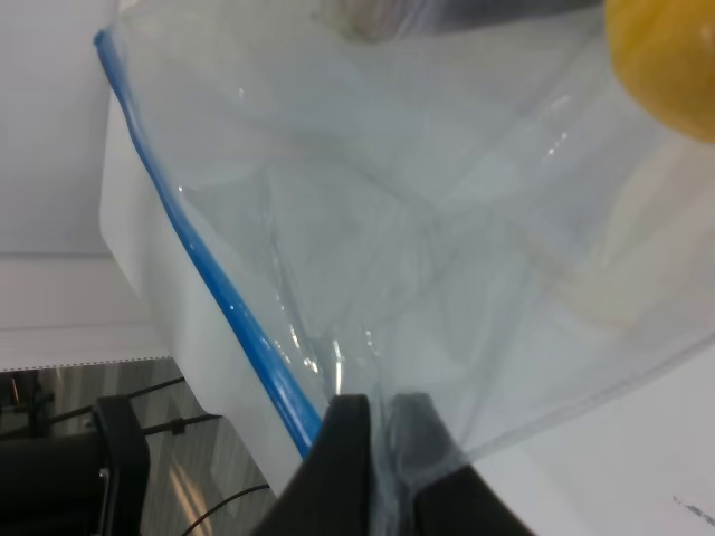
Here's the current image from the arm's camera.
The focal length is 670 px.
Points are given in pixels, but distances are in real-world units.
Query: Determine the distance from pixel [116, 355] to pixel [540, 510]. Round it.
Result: approx. 80 centimeters
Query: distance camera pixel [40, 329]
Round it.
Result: approx. 93 centimeters
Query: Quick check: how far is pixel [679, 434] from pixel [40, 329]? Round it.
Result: approx. 96 centimeters
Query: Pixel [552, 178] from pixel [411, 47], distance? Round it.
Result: approx. 12 centimeters
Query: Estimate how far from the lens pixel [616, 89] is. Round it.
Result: approx. 26 centimeters
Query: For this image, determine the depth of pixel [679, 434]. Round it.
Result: approx. 10 centimeters
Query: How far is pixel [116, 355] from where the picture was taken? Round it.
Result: approx. 96 centimeters
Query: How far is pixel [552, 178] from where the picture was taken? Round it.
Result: approx. 28 centimeters
